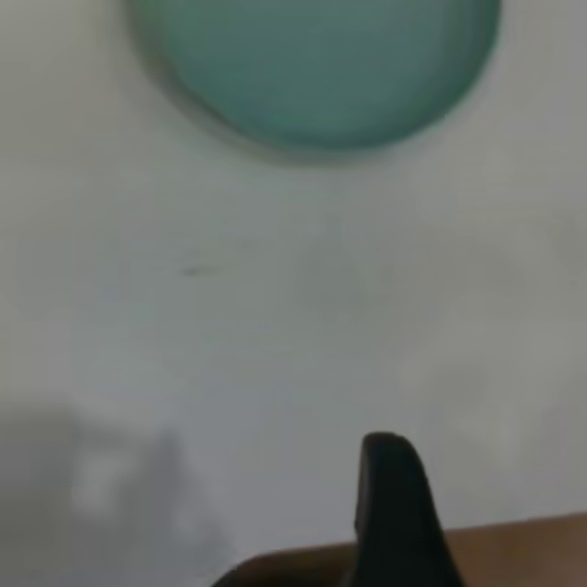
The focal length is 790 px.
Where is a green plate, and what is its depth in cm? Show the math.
Pixel: (315, 56)
Edges: (154, 74), (478, 74)
Size in the image = 478 - 154 = 324 px
Physical size ~ 17.3 cm
Depth = focal length * physical size / size in the image = 790 * 17.3 / 324 = 42.2 cm
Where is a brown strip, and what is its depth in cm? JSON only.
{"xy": [548, 548], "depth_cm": 42.1}
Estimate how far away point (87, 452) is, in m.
0.363
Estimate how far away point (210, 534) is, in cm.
37.2
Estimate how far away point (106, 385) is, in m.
0.369
